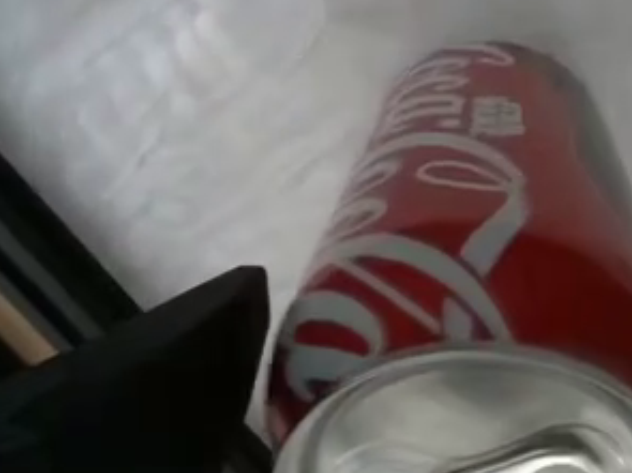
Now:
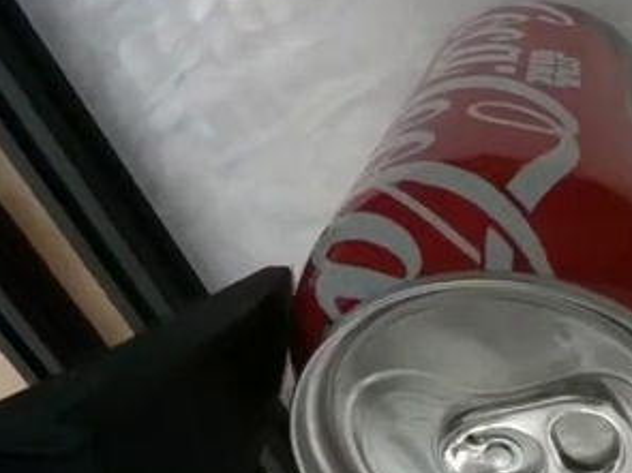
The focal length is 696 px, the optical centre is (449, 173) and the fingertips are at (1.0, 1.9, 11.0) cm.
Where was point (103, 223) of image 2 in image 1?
[81, 319]
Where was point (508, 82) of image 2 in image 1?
[453, 137]
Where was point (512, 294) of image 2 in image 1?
[474, 361]
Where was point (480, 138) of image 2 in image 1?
[430, 203]
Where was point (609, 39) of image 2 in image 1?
[550, 75]
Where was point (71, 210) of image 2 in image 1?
[47, 311]
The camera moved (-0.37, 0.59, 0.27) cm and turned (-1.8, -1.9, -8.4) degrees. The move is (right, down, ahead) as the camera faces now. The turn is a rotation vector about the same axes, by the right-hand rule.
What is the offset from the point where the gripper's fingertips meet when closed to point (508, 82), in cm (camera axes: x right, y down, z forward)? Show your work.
Same point in image 1: (453, 137)
Lens distortion: small
With the camera's turn undone = (453, 137) rotated by (1.8, 1.9, 8.4) degrees = (483, 118)
Disparity in y = 118 - 82 = 36 px
Pixels from centre = 118 - 173 = -55 px
Depth = (focal length × move down - pixels from centre × move ahead) / disparity = (696 × 0.59 - (-55) × 0.27) / 36 = (410.64 - (-14.85)) / 36 = 425.49 / 36 = 11.8 cm
Right of the camera = (x - centre x) × depth / focal length = (508 - 449) × 11.8 / 696 = 1.0 cm
Down from the camera = (y - centre y) × depth / focal length = (82 - 173) × 11.8 / 696 = -1.5 cm
Offset = (right, down, depth) - fingertips = (1.0, -1.5, 11.8) - (1.0, 1.9, 11.0) = (0.0, -3.4, 0.8) cm
Is that point where the fingertips would close? no
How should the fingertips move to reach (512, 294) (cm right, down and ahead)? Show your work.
Same point in image 1: (474, 361)
Lens distortion: small
With the camera's turn undone = (474, 361) rotated by (1.8, 1.9, 8.4) degrees = (471, 341)
Disparity in y = 341 - 294 = 47 px
Pixels from centre = 341 - 173 = 168 px
Depth = (focal length × move down - pixels from centre × move ahead) / disparity = (696 × 0.59 - 168 × 0.27) / 47 = (410.64 - 45.36) / 47 = 365.28 / 47 = 7.8 cm
Right of the camera = (x - centre x) × depth / focal length = (512 - 449) × 7.8 / 696 = 0.7 cm
Down from the camera = (y - centre y) × depth / focal length = (294 - 173) × 7.8 / 696 = 1.4 cm
Offset = (right, down, depth) - fingertips = (0.7, 1.4, 7.8) - (1.0, 1.9, 11.0) = (-0.3, -0.5, -3.2) cm
Is that point where the fingertips would close? maybe
